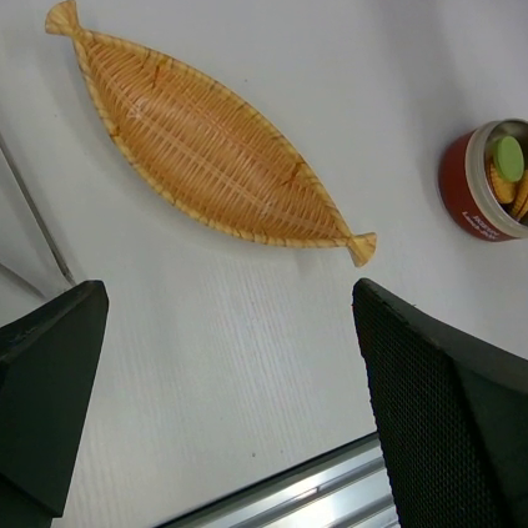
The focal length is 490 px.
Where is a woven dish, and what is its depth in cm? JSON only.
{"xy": [206, 150], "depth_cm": 39.6}
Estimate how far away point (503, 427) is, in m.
0.066
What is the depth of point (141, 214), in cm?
37.5
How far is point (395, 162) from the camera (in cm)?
46.9
